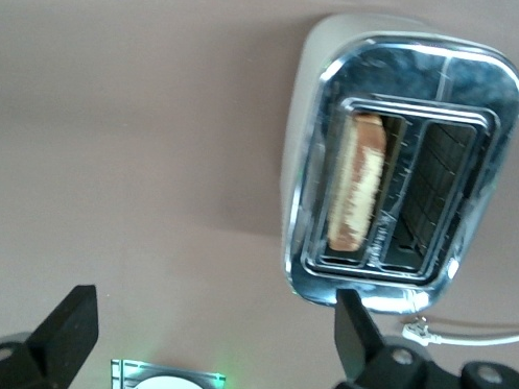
[INFO] the bread distance (gripper tips) (inches): 6.3
[INFO] the toaster lateral offset from jaws (inches; positive means right): 5.2
[INFO] the toaster approach depth from the jaw tips (inches): 5.9
